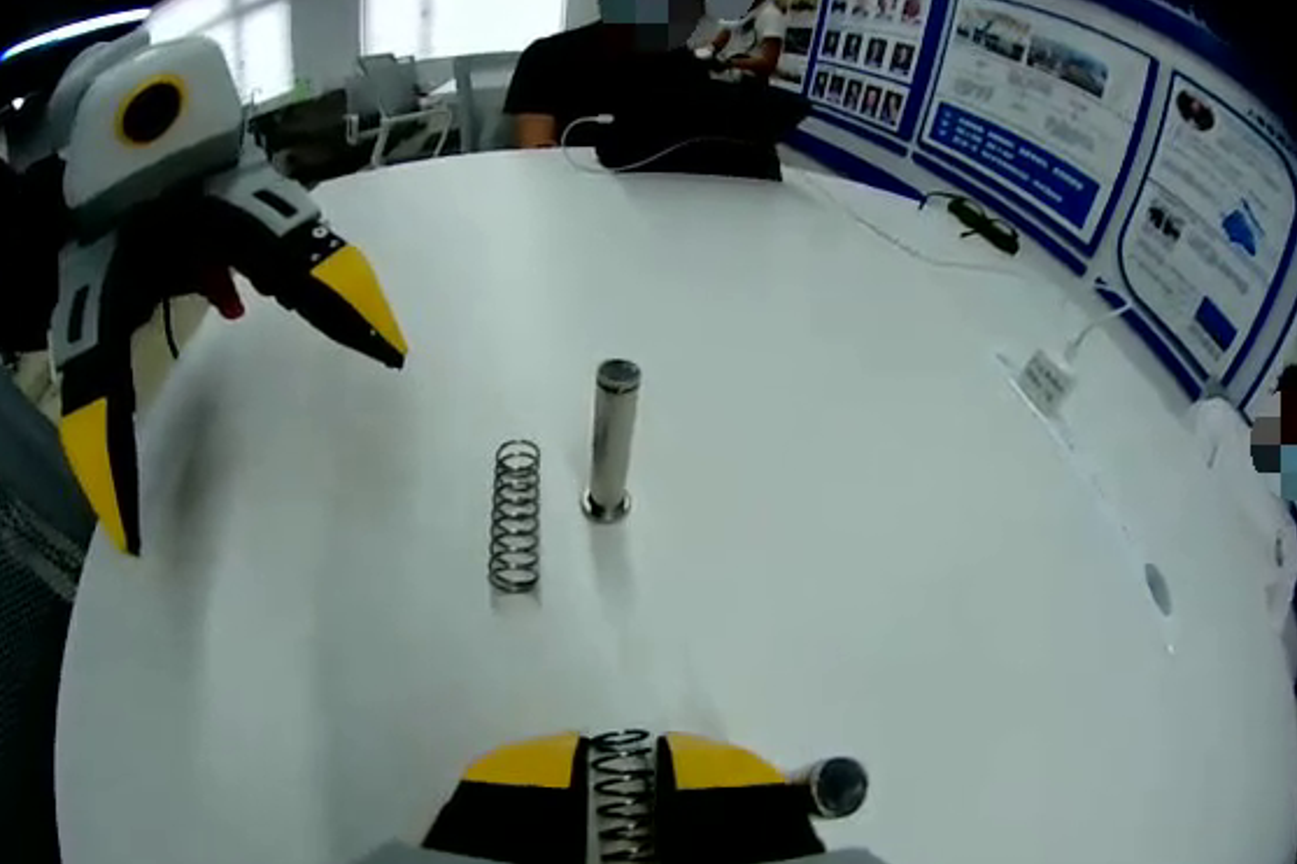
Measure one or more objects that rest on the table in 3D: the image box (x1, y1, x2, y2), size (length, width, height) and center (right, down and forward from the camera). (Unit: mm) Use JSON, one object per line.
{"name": "silver metal pin", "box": [582, 359, 640, 524], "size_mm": [14, 9, 58], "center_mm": [-11, 6, 144]}

